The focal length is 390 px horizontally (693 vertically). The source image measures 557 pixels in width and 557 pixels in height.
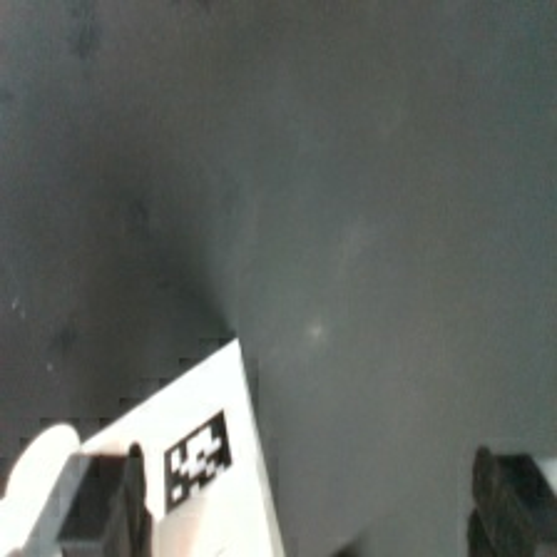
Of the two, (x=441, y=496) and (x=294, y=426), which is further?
(x=441, y=496)

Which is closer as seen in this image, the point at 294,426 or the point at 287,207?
the point at 287,207

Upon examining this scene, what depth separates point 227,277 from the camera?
14.2cm

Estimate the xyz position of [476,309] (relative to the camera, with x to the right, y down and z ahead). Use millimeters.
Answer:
(89, 9, 180)

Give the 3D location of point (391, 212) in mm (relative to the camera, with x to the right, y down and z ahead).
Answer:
(43, -14, 156)

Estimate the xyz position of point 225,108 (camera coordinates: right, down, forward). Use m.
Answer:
(-0.019, -0.031, 0.129)

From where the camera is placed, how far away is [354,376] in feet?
0.552

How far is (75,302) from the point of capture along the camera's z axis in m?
0.129

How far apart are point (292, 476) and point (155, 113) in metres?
0.101

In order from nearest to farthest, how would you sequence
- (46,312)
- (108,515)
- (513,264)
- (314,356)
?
(108,515), (46,312), (314,356), (513,264)

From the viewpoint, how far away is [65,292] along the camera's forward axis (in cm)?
12.7

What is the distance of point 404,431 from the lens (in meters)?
0.184

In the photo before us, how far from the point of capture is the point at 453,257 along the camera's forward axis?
17.0 centimetres

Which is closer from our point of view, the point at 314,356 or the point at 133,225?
the point at 133,225

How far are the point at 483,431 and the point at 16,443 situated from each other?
8.00 inches

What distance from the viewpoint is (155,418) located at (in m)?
0.136

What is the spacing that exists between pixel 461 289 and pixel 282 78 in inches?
3.90

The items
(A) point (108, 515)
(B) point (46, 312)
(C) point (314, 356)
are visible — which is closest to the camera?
(A) point (108, 515)

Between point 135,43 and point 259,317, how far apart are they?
0.221ft

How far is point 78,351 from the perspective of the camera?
0.434ft

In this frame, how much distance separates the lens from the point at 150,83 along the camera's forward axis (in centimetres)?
12.1

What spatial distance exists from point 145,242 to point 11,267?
1.55 inches
